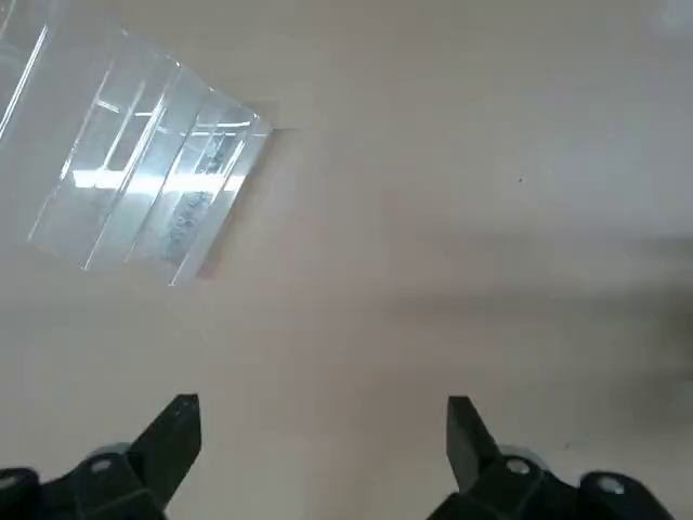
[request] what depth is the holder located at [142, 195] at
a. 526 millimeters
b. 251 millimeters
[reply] a
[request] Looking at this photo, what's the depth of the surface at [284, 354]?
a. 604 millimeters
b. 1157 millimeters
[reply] a
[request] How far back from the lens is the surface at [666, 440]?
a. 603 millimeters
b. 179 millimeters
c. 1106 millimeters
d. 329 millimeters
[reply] a
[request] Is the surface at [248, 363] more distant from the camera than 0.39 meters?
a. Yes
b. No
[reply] a
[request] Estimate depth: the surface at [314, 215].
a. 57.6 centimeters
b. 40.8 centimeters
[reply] a
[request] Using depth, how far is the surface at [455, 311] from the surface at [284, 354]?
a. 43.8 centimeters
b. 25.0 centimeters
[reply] b
